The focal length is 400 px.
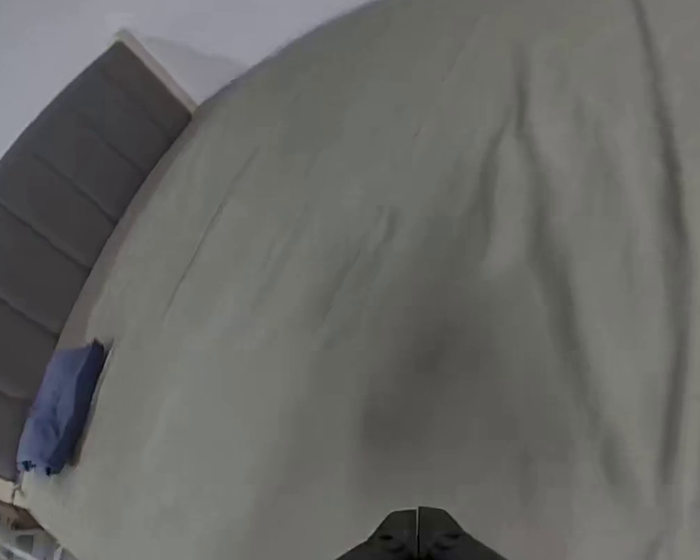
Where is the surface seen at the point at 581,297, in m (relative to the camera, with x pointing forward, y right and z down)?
(0.181, 0.118, 0.005)

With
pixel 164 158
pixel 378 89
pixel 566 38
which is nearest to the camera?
pixel 566 38

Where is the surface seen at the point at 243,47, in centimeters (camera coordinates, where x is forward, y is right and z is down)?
(103.4, -32.6, -68.2)

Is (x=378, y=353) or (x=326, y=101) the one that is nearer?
(x=378, y=353)

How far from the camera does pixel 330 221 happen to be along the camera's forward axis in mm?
336

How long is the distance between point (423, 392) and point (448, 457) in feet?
0.13

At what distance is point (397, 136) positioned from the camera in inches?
14.22

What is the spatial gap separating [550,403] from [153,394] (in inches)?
13.92

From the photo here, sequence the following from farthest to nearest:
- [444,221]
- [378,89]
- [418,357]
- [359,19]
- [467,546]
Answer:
[359,19], [378,89], [444,221], [418,357], [467,546]

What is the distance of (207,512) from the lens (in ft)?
0.78

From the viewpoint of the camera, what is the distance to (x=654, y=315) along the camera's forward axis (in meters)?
0.15

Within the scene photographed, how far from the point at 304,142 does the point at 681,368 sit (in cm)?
44.2

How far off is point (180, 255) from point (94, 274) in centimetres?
43.7

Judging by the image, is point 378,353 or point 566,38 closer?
point 378,353

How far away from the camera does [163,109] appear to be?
1078mm

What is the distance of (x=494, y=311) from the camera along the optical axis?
20.5 centimetres

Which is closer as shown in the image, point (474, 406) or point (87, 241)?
point (474, 406)

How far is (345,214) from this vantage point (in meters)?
0.33

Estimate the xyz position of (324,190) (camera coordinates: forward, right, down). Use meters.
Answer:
(0.373, -0.025, -0.085)

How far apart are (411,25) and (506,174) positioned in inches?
18.29

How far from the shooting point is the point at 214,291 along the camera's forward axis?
1.258 ft

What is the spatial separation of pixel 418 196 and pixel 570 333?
0.16 metres

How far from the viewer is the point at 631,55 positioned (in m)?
0.27
